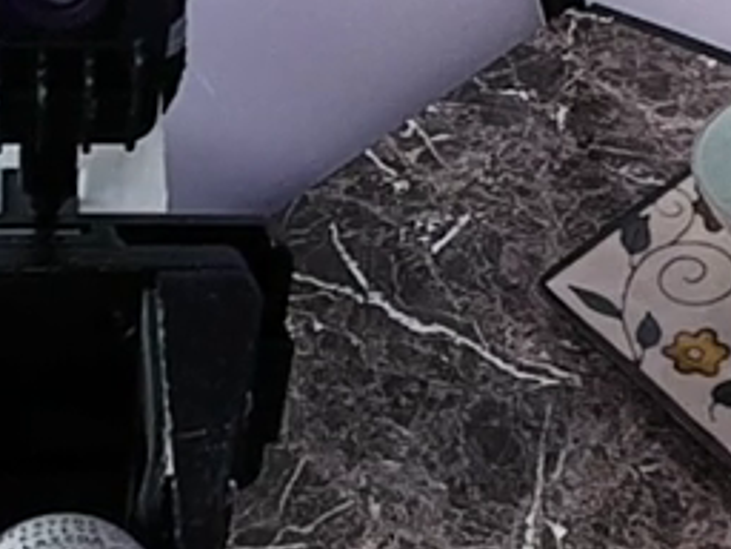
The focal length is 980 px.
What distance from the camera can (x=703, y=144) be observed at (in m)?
0.521

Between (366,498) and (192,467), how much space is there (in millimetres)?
374

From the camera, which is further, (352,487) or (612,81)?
(612,81)

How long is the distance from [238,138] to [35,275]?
0.589 metres

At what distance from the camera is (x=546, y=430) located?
50.9 centimetres

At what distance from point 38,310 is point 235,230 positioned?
4.8cm

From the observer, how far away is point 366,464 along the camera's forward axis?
0.528 m

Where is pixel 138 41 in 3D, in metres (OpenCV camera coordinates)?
(-0.034, -0.036, 0.144)

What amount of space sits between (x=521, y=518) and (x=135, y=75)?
1.239 feet

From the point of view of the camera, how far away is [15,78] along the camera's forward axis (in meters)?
0.143

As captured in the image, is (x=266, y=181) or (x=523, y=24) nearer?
(x=266, y=181)

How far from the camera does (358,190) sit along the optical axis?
711 mm

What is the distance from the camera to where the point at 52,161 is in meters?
0.168

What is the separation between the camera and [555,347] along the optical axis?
54.8 cm

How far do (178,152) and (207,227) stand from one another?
0.539 metres

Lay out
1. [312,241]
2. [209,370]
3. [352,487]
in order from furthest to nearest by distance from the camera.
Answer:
[312,241]
[352,487]
[209,370]

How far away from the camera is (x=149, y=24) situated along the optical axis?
0.142 m

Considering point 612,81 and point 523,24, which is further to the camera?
point 523,24

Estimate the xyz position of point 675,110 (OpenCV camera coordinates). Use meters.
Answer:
(0.221, -0.113, 0.664)

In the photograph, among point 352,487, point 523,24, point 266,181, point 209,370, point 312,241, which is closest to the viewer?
point 209,370

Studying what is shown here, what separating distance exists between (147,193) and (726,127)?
42.4 cm

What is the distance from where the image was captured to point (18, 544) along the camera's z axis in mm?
123

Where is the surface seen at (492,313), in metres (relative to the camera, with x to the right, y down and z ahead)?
(0.076, 0.022, 0.582)
